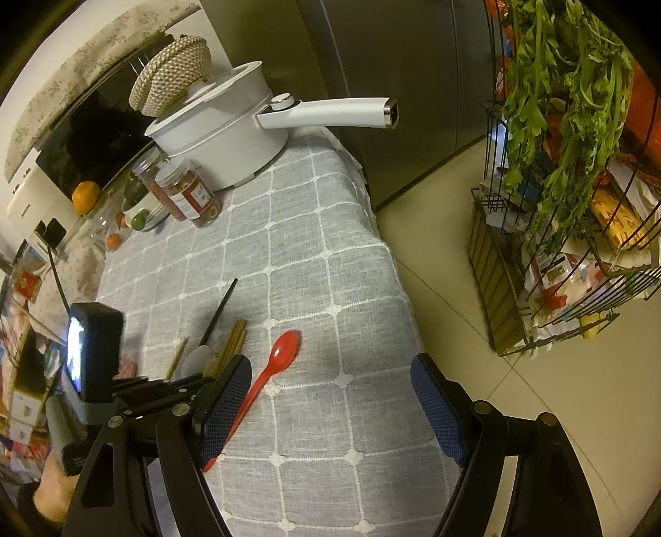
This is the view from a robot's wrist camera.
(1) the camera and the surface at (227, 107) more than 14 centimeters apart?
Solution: yes
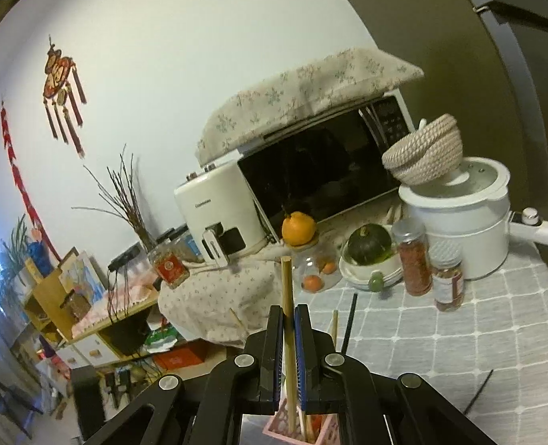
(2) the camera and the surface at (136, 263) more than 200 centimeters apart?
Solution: no
